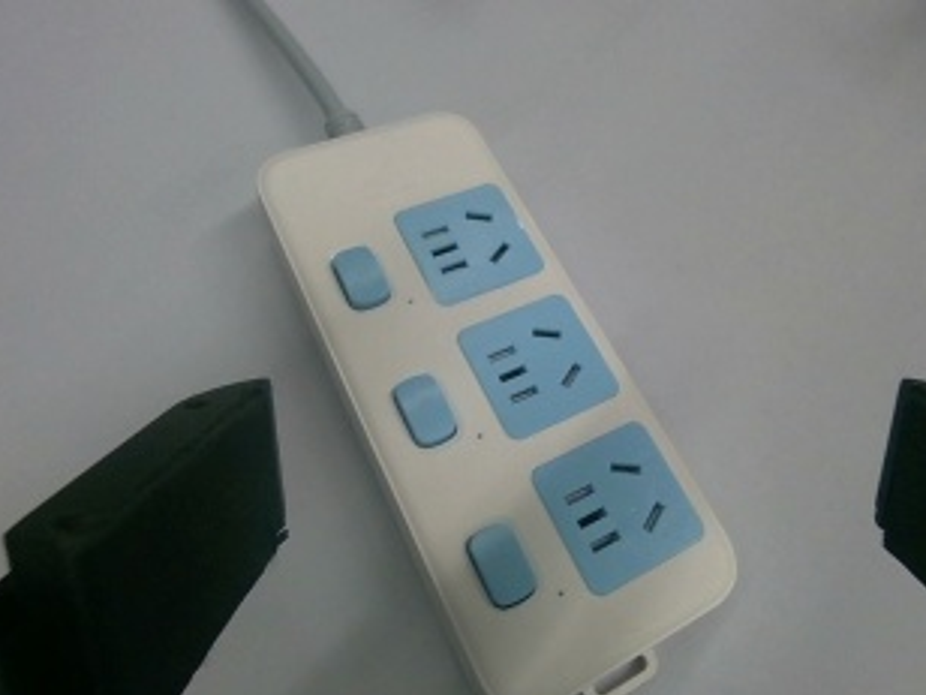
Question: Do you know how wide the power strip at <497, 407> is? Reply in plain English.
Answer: Somewhere near 0.071 m.

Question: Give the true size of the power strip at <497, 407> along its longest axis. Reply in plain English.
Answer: close to 0.179 m

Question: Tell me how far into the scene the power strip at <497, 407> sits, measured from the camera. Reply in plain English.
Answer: Its depth is about 0.171 m.

